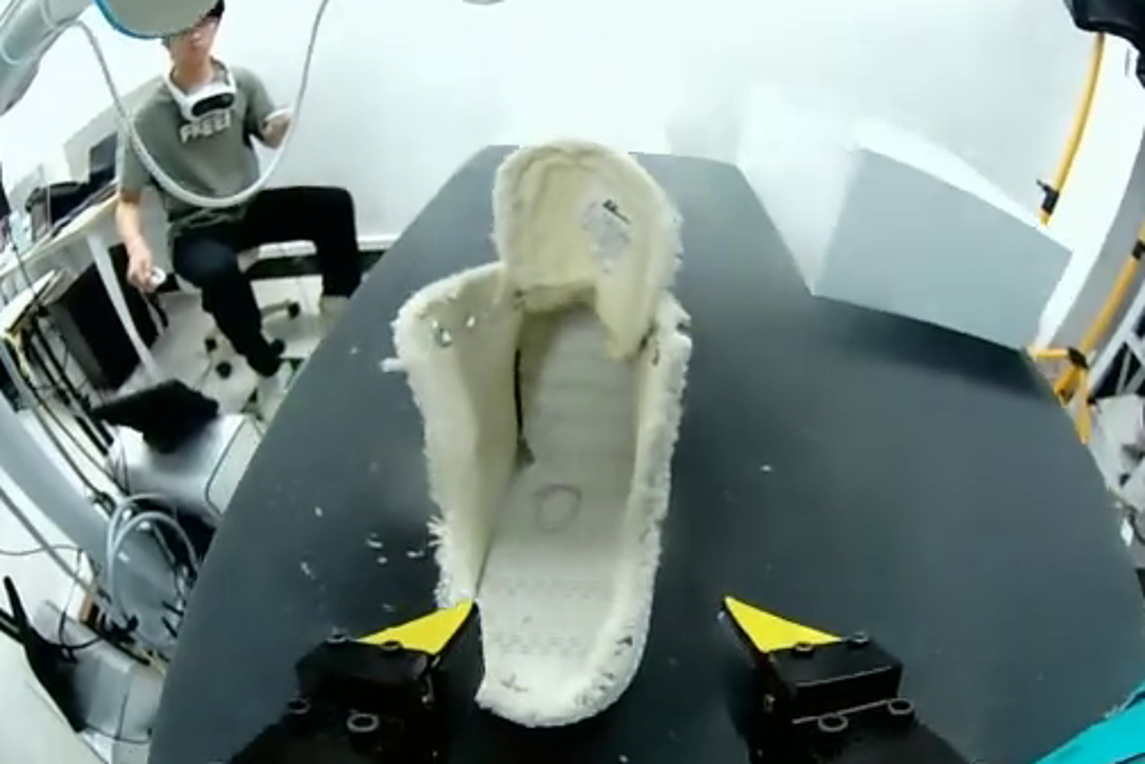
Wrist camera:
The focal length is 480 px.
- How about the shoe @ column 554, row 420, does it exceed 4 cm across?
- Yes
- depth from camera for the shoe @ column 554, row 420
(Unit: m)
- Roughly 0.244 m from the viewpoint.
